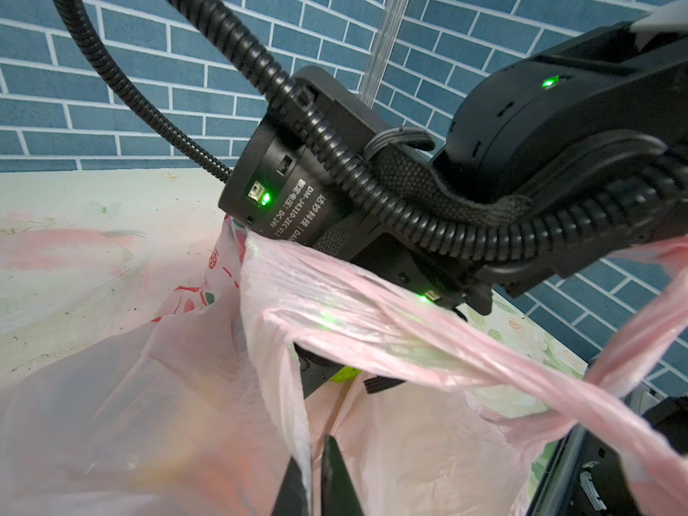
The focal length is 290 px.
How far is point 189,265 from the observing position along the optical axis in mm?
371

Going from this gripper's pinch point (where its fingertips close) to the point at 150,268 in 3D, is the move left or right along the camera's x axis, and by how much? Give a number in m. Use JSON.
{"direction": "left", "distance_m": 0.239}

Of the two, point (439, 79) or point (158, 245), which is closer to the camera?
point (158, 245)

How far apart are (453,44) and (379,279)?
734 millimetres

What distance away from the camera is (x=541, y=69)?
11.6 cm

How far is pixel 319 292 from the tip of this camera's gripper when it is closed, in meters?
0.04

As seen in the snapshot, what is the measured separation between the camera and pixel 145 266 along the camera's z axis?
13.59 inches

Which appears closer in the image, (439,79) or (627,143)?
(627,143)

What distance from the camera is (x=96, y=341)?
259mm

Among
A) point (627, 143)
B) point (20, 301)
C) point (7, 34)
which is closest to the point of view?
point (627, 143)

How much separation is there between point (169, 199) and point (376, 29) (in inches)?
24.19

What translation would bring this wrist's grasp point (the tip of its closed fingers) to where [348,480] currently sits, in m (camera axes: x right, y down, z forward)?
(0.010, -0.004, -0.021)

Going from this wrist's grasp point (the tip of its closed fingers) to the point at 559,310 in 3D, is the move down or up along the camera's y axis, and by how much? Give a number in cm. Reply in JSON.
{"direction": "down", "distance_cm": 4.5}

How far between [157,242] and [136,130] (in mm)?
248

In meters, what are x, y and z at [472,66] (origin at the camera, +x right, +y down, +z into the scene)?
(0.256, -0.363, 0.645)

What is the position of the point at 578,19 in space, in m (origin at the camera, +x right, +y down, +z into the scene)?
(0.367, -0.351, 0.525)

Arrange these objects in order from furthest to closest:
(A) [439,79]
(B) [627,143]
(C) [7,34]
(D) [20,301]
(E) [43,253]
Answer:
(A) [439,79]
(C) [7,34]
(E) [43,253]
(D) [20,301]
(B) [627,143]

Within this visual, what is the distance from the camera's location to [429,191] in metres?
0.10

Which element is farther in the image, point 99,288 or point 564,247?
point 99,288

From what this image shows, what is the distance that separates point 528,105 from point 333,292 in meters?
0.09

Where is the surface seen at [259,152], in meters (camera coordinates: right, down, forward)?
(-0.032, -0.037, 0.109)

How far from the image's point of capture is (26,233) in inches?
12.58

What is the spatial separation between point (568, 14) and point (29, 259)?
838 millimetres

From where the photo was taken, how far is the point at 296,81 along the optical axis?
93 millimetres

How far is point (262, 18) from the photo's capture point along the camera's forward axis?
0.54 m

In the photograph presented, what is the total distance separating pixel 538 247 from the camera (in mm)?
92

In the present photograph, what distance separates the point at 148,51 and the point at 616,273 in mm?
856
